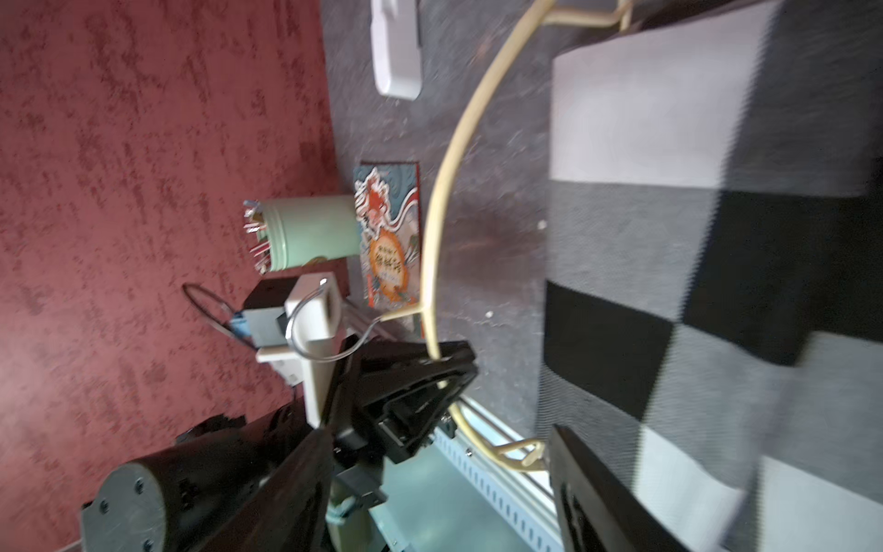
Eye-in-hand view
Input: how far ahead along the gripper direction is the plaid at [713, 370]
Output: About 75mm, forward only.
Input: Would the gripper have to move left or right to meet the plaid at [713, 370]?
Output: It's right for the plaid at [713, 370].
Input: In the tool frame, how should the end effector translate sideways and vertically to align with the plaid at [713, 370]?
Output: It's 160mm right and 41mm down in the gripper's frame.
